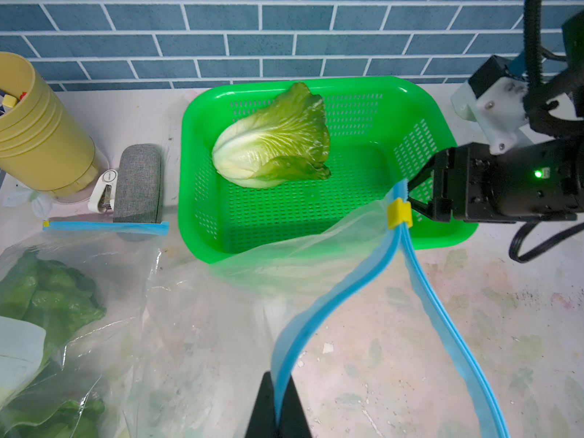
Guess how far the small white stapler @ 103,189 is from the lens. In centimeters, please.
About 36.7cm from the camera.
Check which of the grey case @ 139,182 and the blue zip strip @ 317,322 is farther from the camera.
The grey case.
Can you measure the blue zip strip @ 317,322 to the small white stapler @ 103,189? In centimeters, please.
Best guess: 41.7cm.
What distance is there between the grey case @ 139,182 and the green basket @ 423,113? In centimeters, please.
44.0cm
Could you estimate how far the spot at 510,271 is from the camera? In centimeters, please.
40.3cm.
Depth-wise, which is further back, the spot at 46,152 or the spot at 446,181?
Probably the spot at 46,152.
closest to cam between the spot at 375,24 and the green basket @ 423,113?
The green basket @ 423,113 is closest.
